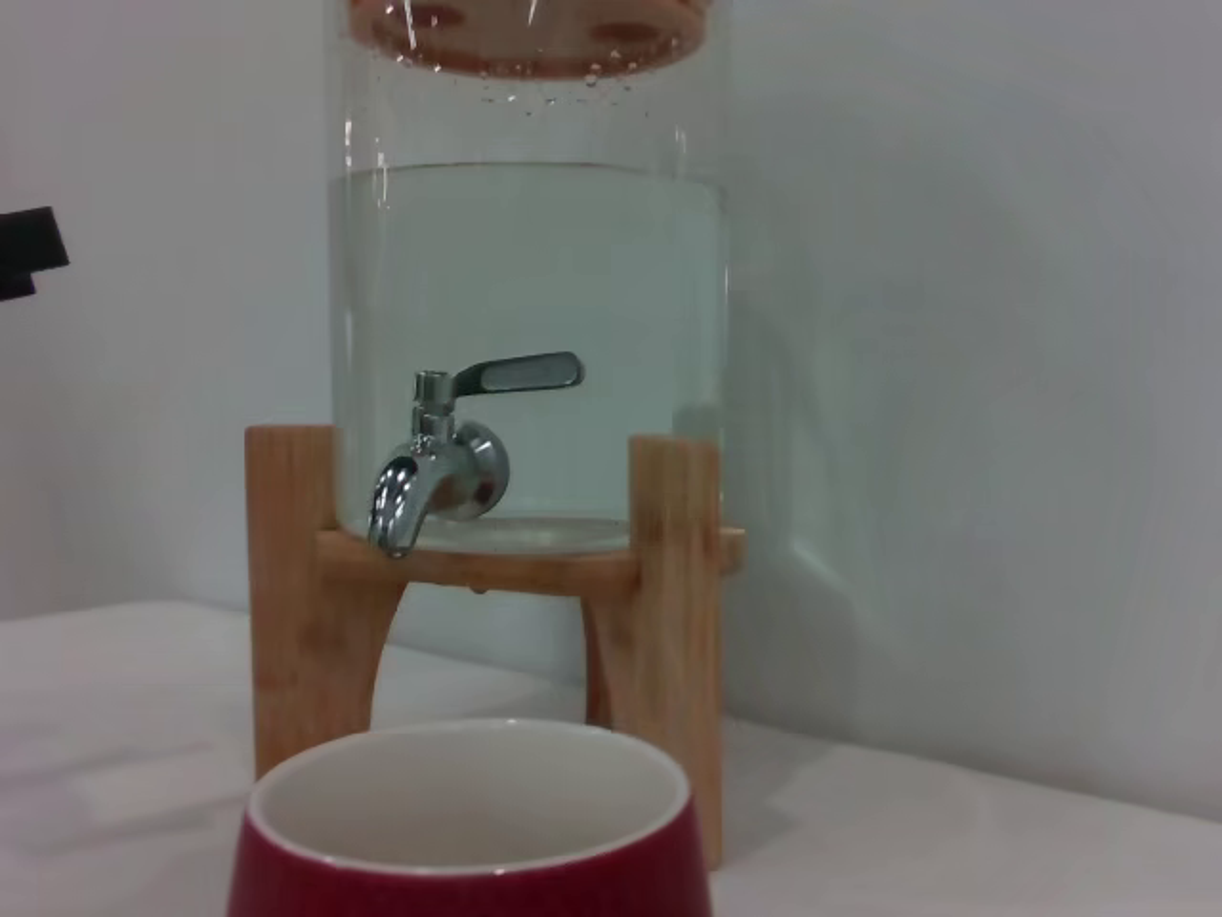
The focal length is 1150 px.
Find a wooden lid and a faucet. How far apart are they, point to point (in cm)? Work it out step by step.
Wooden lid: at (520, 39), depth ≈ 37.8 cm
Faucet: at (447, 472), depth ≈ 36.1 cm
Difference across the image ≈ 14.2 cm
Depth difference = 37.8 − 36.1 = 1.7 cm
Total distance = √(difference across the image² + depth difference²) = √(14.2² + 1.7²) = 14.3 cm
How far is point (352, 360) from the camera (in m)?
0.412
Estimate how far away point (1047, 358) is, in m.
0.461
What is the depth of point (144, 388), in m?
0.837
